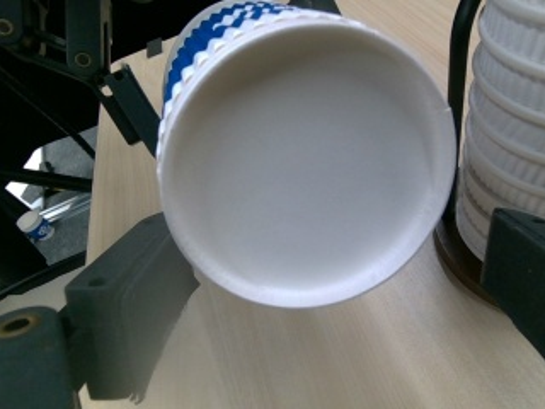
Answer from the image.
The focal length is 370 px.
Operator: How far back from the lens is the spot at pixel [472, 331], in cm?
Robot: 17
Operator: Distance of the spot at pixel [235, 224] from the lens, in cm?
Robot: 8
Operator: depth of the spot at pixel [249, 316]
Report lengths in cm.
Robot: 21
Operator: camera to the spot at pixel [244, 273] distance pls
Report lengths in cm.
Robot: 8
Operator: How much distance lies between the spot at pixel [494, 230] and the spot at pixel [249, 316], point to point, in cm?
Robot: 15
Operator: Which is closer to the camera if you compare the spot at pixel [441, 283] and the spot at pixel [494, 230]?
Robot: spot at pixel [494, 230]
Operator: The spot at pixel [75, 166]: more than 100 cm from the lens or not? (yes/no)
Robot: yes
